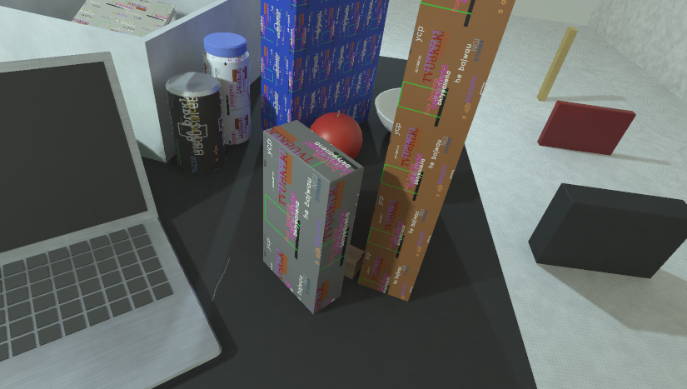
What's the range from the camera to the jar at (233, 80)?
The depth is 56.8cm.

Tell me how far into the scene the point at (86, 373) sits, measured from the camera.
I'd estimate 34.0cm.

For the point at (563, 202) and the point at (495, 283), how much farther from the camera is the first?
By about 104.5cm.

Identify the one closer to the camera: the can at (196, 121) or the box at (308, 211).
The box is closer.

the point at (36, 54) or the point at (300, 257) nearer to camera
The point at (300, 257), by the look of it.

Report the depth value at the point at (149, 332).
Around 37.4cm.

